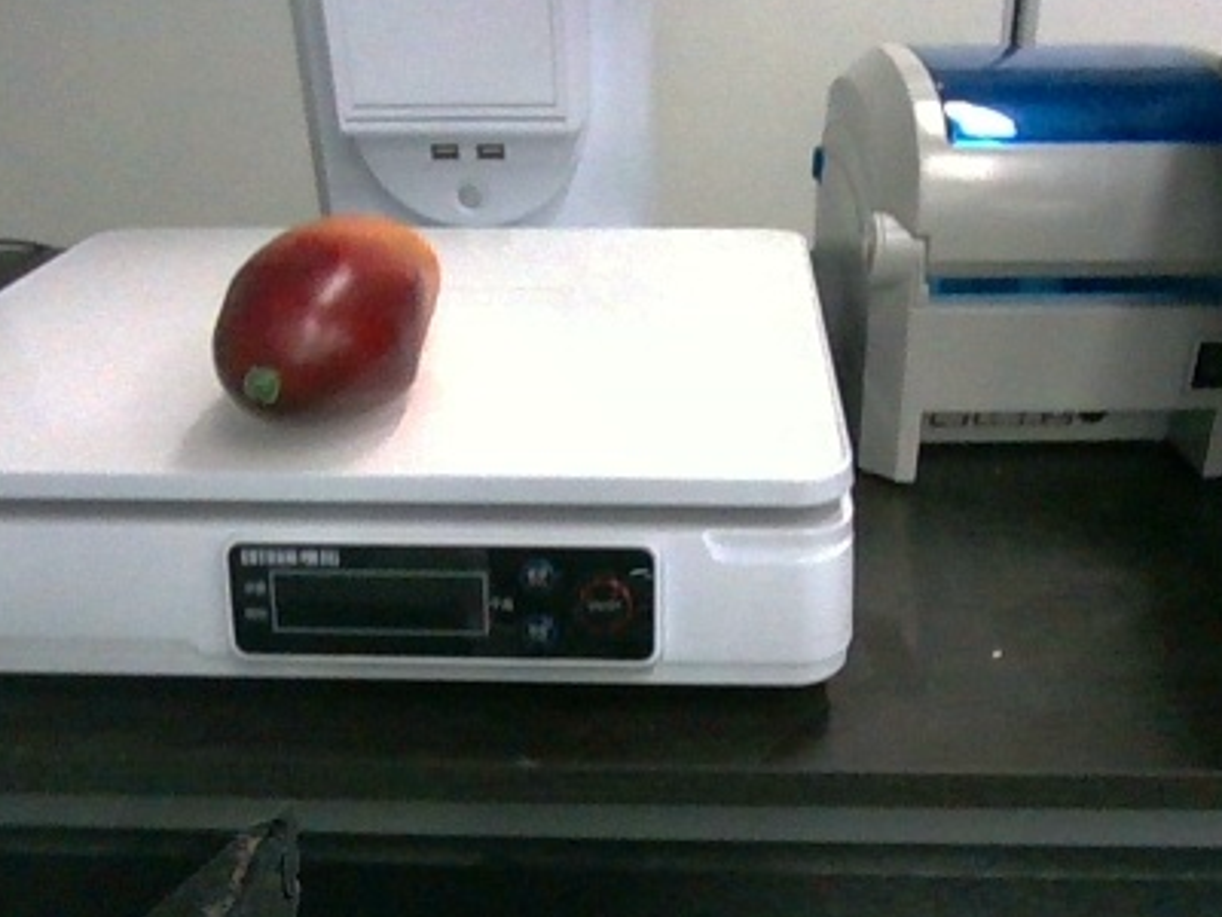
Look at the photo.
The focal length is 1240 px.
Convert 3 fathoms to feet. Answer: 18 feet
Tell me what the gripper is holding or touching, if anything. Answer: Nothing
Find the true width of the mango at 319,316. [inches] Leave out the unit. Answer: 2.6
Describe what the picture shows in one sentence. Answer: A red mango-like fruit sits on a white digital scale on a dark surface, with a grey and blue machine to the right and a white stand behind.
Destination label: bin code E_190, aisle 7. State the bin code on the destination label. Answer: The bin code is E_190.
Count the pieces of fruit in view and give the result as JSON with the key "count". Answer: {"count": 1}
